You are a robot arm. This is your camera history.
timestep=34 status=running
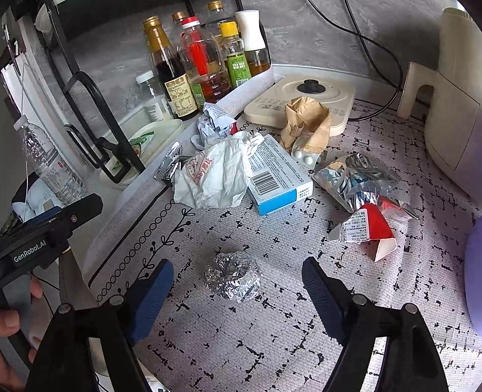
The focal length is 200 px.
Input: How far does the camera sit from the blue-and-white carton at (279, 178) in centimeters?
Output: 21.1 cm
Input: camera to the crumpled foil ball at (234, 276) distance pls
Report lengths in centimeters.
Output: 13.8 cm
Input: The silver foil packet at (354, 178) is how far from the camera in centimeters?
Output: 17.9 cm
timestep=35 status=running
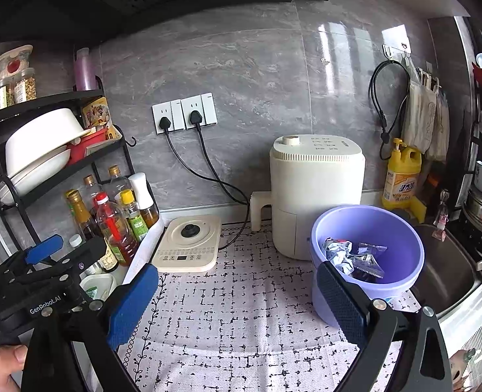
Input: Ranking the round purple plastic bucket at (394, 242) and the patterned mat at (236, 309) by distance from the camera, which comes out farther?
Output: the patterned mat
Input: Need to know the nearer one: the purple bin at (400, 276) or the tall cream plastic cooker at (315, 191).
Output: the purple bin
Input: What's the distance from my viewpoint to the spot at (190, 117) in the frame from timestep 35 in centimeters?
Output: 49.6 cm
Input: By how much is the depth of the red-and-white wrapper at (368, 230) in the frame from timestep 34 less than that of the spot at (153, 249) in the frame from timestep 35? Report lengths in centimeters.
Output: 39.7 cm
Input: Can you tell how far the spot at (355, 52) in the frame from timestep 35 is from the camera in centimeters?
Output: 40.3 cm
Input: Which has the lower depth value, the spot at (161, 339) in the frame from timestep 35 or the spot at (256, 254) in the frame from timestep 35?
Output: the spot at (161, 339) in the frame from timestep 35
